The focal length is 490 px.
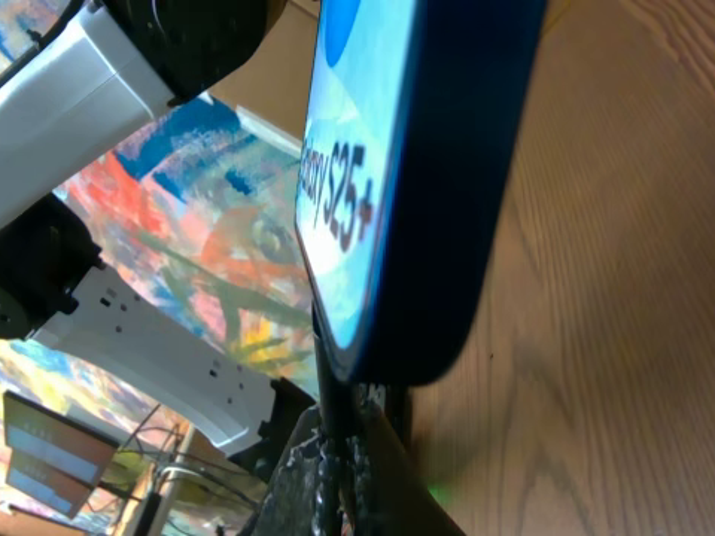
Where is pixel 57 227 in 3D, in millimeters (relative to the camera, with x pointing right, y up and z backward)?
(-223, 31, -344)

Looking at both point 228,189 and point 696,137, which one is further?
point 228,189

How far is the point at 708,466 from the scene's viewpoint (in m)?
0.267

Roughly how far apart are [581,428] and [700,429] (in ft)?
0.256

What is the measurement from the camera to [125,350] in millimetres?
364

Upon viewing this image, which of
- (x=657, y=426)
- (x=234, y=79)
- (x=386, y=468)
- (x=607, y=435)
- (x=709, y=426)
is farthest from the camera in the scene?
(x=234, y=79)

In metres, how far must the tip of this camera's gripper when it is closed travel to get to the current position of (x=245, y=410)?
0.345

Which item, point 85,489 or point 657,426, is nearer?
point 657,426

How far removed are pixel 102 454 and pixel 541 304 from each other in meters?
1.703

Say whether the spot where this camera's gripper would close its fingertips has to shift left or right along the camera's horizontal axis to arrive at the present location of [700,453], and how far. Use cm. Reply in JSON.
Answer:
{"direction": "right", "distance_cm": 19.2}

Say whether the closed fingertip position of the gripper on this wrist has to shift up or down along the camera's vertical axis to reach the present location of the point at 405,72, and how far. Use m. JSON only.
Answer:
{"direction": "up", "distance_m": 0.051}

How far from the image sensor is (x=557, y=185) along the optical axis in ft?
1.654

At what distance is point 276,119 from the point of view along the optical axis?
0.853 metres

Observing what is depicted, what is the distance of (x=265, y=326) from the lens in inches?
50.79

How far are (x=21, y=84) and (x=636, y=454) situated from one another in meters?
0.400

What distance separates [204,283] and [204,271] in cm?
4.5

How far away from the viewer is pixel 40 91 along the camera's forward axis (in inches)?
8.95

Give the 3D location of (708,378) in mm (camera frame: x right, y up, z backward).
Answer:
(201, -64, -289)

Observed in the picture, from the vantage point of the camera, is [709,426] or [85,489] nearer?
[709,426]

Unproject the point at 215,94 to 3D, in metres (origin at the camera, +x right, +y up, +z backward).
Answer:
(-0.252, 0.307, -0.837)

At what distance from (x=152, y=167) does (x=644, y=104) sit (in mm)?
869

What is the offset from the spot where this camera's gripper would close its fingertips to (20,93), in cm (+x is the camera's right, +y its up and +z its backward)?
(-16.2, 12.2, -13.4)

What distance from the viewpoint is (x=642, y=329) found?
1.118 feet

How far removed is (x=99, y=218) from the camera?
109.6 centimetres

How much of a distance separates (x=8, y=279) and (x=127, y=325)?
9.0cm

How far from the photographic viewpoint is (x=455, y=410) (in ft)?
1.559

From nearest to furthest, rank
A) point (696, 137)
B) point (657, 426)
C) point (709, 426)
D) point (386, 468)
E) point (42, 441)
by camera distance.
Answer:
point (386, 468) → point (709, 426) → point (657, 426) → point (696, 137) → point (42, 441)
